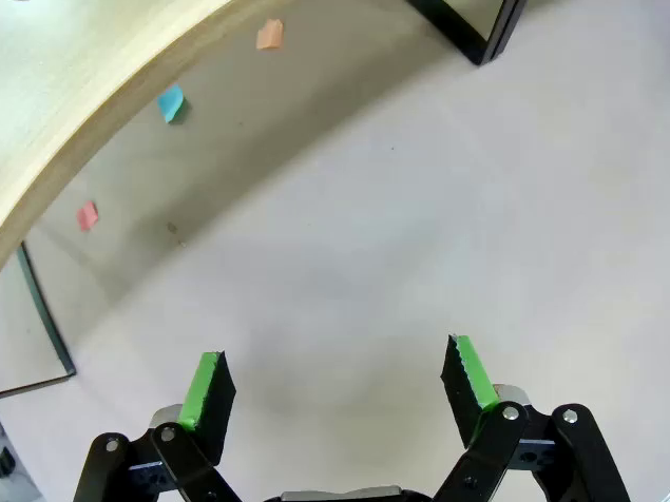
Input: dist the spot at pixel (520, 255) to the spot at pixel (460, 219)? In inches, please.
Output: 1.8
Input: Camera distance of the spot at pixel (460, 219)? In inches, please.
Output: 9.1
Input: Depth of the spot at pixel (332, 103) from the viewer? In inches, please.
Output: 9.7
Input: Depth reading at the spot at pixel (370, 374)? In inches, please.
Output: 9.1
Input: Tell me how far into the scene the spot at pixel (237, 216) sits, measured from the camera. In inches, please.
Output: 9.7
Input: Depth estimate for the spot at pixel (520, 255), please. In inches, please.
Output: 8.9
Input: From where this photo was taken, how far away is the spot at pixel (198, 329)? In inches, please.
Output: 9.7
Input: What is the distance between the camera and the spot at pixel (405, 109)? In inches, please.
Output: 9.4
